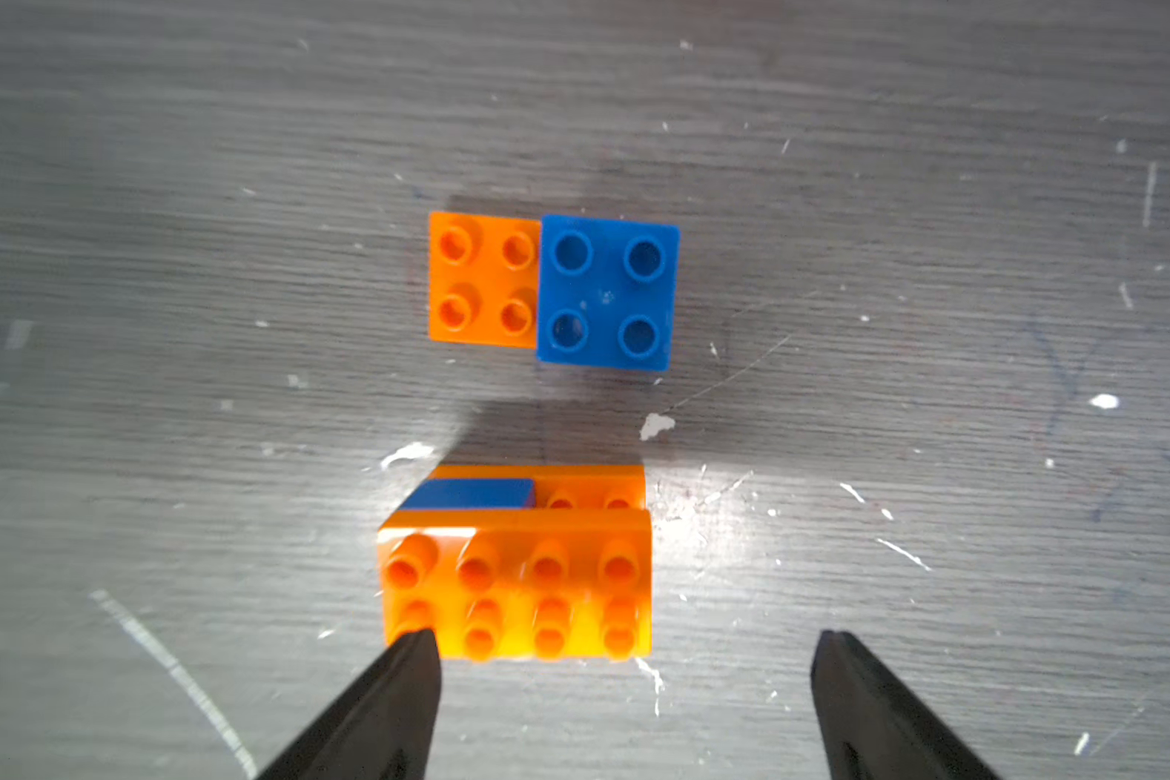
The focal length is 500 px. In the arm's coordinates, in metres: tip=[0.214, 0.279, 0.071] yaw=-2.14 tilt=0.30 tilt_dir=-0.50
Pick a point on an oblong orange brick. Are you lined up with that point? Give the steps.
Oblong orange brick: at (517, 585)
Going straight down, the gripper lands at: (645, 577)
Offset right in the picture ≈ -0.031 m
Offset up in the picture ≈ -0.002 m
Picture right, in the arm's axes = (cos(yaw), sin(yaw)) = (cos(-2.14), sin(-2.14)) = (-0.539, -0.842)
Picture up, in the arm's axes = (-sin(yaw), cos(yaw)) = (0.842, -0.539)
Move = offset right × picture right + offset up × picture up = -0.031 × (-0.539, -0.842) + (-0.002) × (0.842, -0.539) = (0.015, 0.027) m
Goal = tip + move = (0.214, 0.279) + (0.015, 0.027) = (0.229, 0.306) m
Distance to move = √(0.015² + 0.027²) = 0.031 m
Lined up (within 0.02 m)? 0.031 ≥ 0.02, so no
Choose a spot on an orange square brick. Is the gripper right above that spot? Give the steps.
Orange square brick: at (483, 282)
Going straight down, the gripper lands at: (645, 577)
Offset right in the picture ≈ -0.044 m
Offset up in the picture ≈ 0.065 m
Picture right, in the arm's axes = (cos(yaw), sin(yaw)) = (cos(-2.14), sin(-2.14)) = (-0.539, -0.842)
Picture up, in the arm's axes = (-sin(yaw), cos(yaw)) = (0.842, -0.539)
Move = offset right × picture right + offset up × picture up = -0.044 × (-0.539, -0.842) + 0.065 × (0.842, -0.539) = (0.078, 0.002) m
Goal = tip + move = (0.214, 0.279) + (0.078, 0.002) = (0.292, 0.281) m
Distance to move = √(0.078² + 0.002²) = 0.078 m
Lined up (within 0.02 m)? 0.078 ≥ 0.02, so no
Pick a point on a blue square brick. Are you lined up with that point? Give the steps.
Blue square brick: at (609, 293)
Going straight down, the gripper lands at: (645, 577)
Offset right in the picture ≈ -0.009 m
Offset up in the picture ≈ 0.063 m
Picture right, in the arm's axes = (cos(yaw), sin(yaw)) = (cos(-2.14), sin(-2.14)) = (-0.539, -0.842)
Picture up, in the arm's axes = (-sin(yaw), cos(yaw)) = (0.842, -0.539)
Move = offset right × picture right + offset up × picture up = -0.009 × (-0.539, -0.842) + 0.063 × (0.842, -0.539) = (0.058, -0.026) m
Goal = tip + move = (0.214, 0.279) + (0.058, -0.026) = (0.272, 0.253) m
Distance to move = √(0.058² + (-0.026)²) = 0.064 m
Lined up (within 0.02 m)? 0.064 ≥ 0.02, so no
